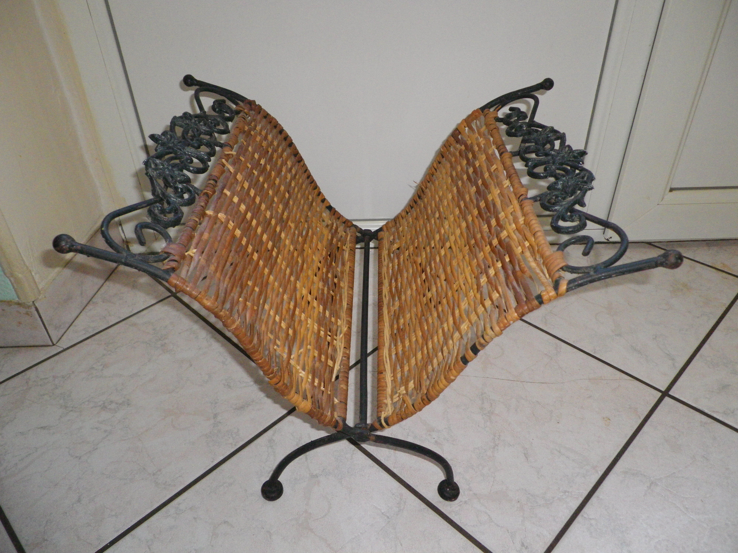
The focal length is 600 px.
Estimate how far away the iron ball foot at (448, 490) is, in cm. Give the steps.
Opposite edges: (437, 490), (459, 490)
Physical size: about 2.5 cm
Size in the image = 459 - 437 = 22 px
Depth = focal length * physical size / size in the image = 600 * 2.5 / 22 = 68.2 cm
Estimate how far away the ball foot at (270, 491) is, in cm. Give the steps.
Opposite edges: (260, 490), (283, 490)
Physical size: about 2.5 cm
Size in the image = 283 - 260 = 23 px
Depth = focal length * physical size / size in the image = 600 * 2.5 / 23 = 65.2 cm
